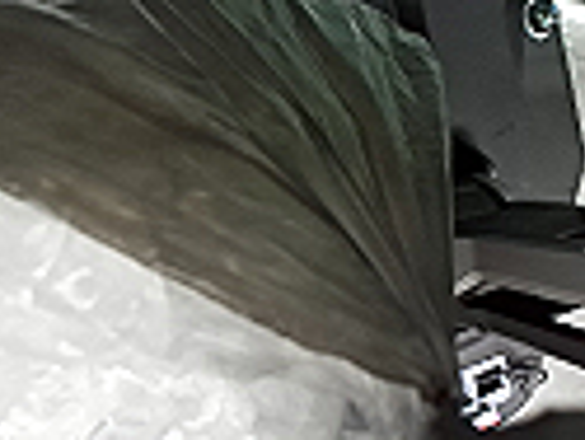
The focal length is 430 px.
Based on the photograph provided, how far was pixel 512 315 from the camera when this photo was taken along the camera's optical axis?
24.2 centimetres

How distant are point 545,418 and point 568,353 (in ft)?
0.279

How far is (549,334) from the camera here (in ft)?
0.724

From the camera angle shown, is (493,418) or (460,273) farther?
(493,418)

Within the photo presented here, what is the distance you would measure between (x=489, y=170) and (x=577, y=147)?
0.526 feet

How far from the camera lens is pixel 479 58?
0.498 metres

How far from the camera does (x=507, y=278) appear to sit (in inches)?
9.44

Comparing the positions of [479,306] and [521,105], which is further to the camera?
[521,105]

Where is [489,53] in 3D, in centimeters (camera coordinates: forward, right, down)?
(50.2, 23.7, -20.0)

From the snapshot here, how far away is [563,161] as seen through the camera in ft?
1.811

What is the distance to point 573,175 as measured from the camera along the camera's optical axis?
0.559 meters

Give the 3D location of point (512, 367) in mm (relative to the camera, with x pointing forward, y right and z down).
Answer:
(494, 261, 175)

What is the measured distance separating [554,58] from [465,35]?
14.5 centimetres

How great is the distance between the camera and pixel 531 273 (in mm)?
232

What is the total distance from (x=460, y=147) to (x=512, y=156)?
0.270 ft

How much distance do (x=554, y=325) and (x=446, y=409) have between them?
13.2cm

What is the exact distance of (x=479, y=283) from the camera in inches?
9.93

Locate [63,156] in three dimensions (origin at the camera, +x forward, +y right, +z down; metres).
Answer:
(0.126, -0.066, -0.018)

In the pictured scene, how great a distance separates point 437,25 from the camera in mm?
477

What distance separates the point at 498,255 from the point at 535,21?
0.419m
